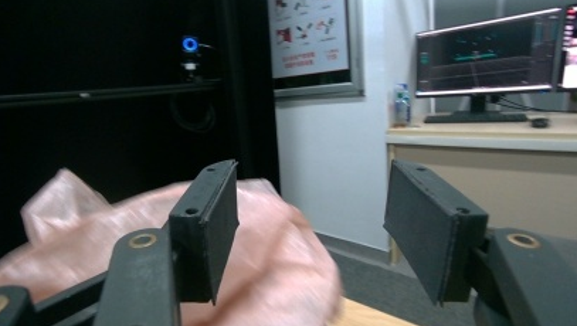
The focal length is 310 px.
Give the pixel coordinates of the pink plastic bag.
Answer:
(271, 262)

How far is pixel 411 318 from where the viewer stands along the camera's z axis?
4.256ft

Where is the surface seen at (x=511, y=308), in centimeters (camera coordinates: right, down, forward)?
(3.8, 2.5, 5.3)

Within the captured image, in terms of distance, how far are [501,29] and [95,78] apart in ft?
5.885

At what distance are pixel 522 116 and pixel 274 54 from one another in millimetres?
1258

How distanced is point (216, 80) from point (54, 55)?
2.269 feet

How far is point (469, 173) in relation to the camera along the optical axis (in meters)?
1.323

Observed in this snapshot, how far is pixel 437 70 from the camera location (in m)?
1.654

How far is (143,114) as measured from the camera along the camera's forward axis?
1.399 m

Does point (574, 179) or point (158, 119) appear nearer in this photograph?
point (574, 179)

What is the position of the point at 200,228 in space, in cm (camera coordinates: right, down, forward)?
(-2.0, 1.5, 7.0)

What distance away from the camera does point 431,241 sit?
3.03 inches

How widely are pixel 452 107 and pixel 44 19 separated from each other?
2.097 m

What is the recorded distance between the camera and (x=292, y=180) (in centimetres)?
194.9

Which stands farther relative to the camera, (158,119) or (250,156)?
(250,156)

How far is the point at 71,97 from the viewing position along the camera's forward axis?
3.703 ft

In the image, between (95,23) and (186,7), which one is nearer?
(95,23)

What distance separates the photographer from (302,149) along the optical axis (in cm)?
183.3
